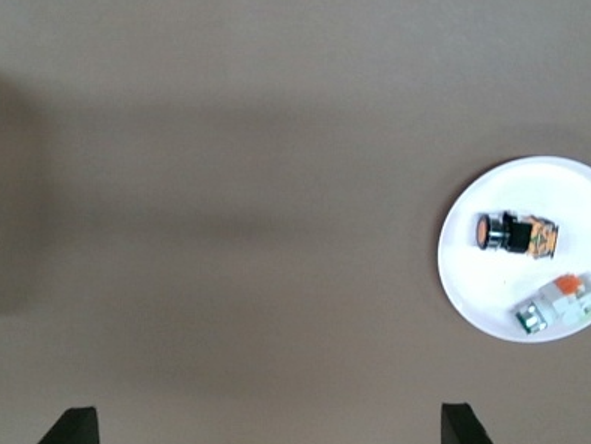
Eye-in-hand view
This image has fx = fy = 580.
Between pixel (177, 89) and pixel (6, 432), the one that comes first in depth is pixel (177, 89).
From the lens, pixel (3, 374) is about 26 inches away.
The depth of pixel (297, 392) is 25 inches.
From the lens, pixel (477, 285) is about 23 inches away.
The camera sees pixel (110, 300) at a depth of 24 inches.
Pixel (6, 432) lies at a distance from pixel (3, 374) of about 3 inches.
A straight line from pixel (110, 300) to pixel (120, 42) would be 10 inches long.
